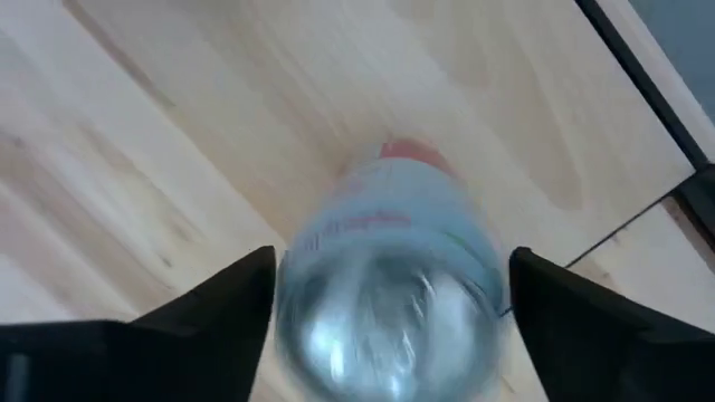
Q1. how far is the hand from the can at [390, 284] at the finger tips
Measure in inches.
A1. Around 0.5 in, I'd say.

